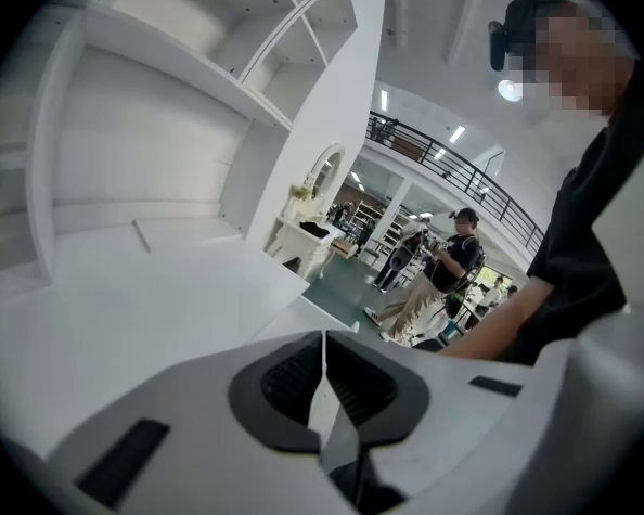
[INFO] farthest of the surface at [465, 201] and the surface at [275, 293]: surface at [465, 201]
[INFO] closer: the surface at [320, 157] or the surface at [348, 310]: surface at [320, 157]
[INFO] measured depth of the surface at [278, 229] (m): 1.44
[INFO] depth at the surface at [275, 265] (m): 0.67
